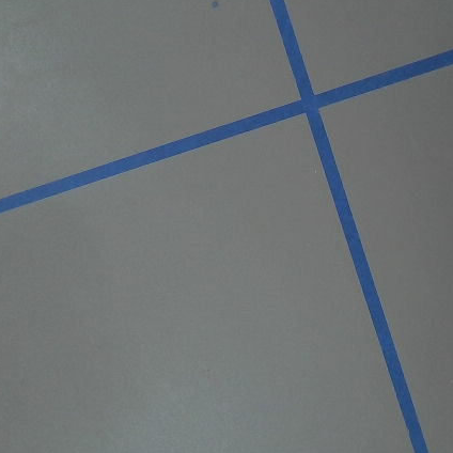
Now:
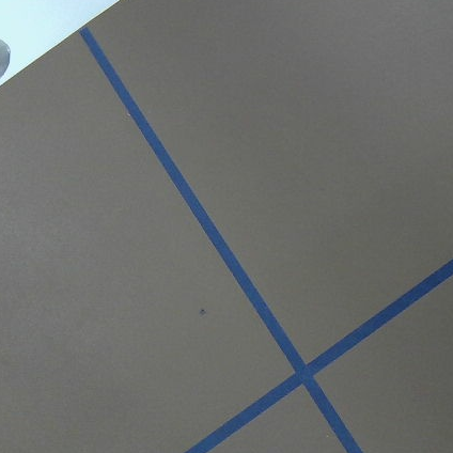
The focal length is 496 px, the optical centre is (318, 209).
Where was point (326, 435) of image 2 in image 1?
[314, 170]
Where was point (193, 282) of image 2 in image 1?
out of view
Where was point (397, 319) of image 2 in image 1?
[427, 77]
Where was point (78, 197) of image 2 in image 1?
out of view
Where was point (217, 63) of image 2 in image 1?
out of view
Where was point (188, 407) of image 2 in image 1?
[175, 102]
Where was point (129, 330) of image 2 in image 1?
[127, 0]
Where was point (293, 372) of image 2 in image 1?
[298, 98]
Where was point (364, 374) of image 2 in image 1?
[373, 122]
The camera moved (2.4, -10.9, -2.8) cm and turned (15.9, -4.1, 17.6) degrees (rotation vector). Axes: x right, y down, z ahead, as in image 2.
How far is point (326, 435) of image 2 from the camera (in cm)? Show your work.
In image 1: (314, 170)
Lens distortion: small
Without the rotation = (314, 170) rotated by (-15.9, 4.1, -17.6) degrees = (359, 305)
Parallax in y = 305 - 435 = -130 px
Pixels from centre = 305 - 209 = 96 px
Depth = (focal length * move down - pixels from centre * move ahead) / parallax = (496 * (-10.9) - 96 * (-2.8)) / (-130) = (-5406.4 - (-268.8)) / (-130) = -5137.6 / (-130) = 39.5 cm
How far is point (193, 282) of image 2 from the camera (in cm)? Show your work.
In image 1: out of view, so can't triangulate
Depth by eye ≈ 43.1 cm
